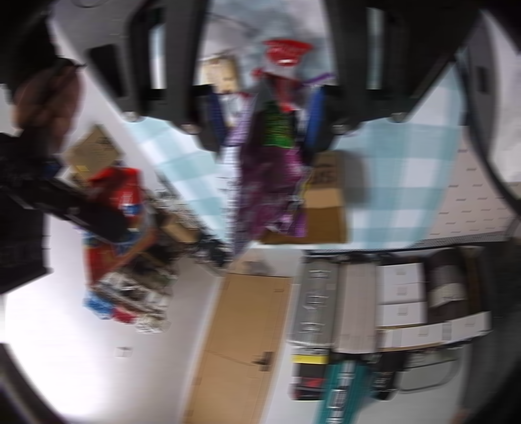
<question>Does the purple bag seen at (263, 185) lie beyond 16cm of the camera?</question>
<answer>no</answer>
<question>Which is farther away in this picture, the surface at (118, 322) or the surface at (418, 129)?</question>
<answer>The surface at (118, 322) is deeper.</answer>
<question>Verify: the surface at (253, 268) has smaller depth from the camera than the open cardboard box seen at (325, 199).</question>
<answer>no</answer>
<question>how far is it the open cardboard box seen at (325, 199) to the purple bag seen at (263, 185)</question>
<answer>Close to 44.9cm.</answer>
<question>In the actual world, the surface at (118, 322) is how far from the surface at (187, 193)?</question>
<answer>approx 186.9cm</answer>
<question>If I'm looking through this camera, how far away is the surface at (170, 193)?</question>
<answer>Depth: 153.1cm.</answer>
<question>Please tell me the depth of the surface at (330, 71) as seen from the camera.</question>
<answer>Somewhere near 25.3cm.</answer>
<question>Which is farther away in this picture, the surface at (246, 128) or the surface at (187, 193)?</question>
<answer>the surface at (187, 193)</answer>
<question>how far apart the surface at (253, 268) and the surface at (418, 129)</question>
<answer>~258.7cm</answer>
